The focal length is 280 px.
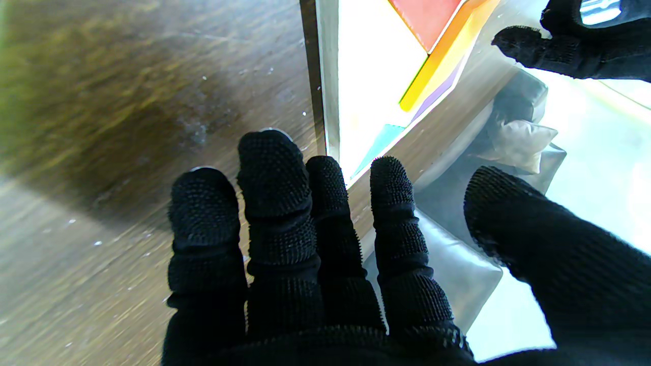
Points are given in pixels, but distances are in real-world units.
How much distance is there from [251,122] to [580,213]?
2.404 ft

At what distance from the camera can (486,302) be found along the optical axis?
44.5cm

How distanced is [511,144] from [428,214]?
1.029 ft

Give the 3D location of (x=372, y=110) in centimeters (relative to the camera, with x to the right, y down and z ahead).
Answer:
(2.4, -4.1, 16.4)

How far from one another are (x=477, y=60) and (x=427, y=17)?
21.6cm

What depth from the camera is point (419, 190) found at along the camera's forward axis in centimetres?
54.7

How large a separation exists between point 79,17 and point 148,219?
0.07 meters

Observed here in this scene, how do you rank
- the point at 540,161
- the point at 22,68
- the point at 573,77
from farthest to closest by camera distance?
the point at 540,161 → the point at 573,77 → the point at 22,68

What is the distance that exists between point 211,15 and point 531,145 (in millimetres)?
769

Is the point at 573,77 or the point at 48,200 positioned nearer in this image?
the point at 48,200

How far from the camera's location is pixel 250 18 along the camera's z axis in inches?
3.22

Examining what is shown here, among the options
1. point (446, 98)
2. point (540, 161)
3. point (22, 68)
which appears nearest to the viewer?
point (22, 68)

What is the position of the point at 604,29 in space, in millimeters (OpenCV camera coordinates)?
(164, -91, 163)

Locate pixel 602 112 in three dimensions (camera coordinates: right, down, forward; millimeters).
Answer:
(714, -180, 721)

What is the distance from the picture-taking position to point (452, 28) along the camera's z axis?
175mm

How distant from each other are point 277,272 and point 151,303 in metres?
0.09

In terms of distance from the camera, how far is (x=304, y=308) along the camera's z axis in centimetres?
7.4

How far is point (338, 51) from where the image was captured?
0.11m

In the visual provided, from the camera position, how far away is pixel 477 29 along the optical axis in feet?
0.70

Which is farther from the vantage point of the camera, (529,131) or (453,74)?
(529,131)

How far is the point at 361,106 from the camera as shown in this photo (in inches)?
5.95

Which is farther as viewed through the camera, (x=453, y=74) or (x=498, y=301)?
(x=498, y=301)

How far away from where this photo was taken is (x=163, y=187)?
95mm
